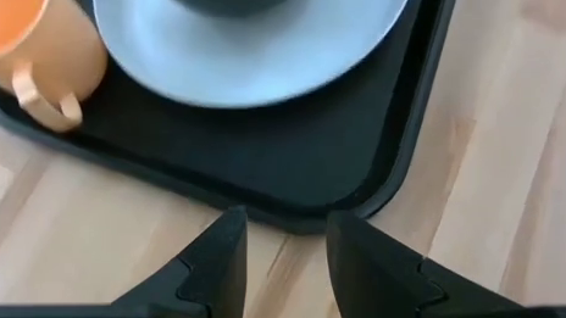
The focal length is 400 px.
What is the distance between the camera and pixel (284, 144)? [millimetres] around 289 millimetres
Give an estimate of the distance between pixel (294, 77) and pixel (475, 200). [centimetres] around 14.9 centimetres
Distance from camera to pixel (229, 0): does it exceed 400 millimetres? no
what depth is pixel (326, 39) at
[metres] around 0.305 metres
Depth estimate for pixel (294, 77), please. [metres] around 0.297 metres
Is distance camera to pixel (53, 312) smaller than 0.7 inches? no
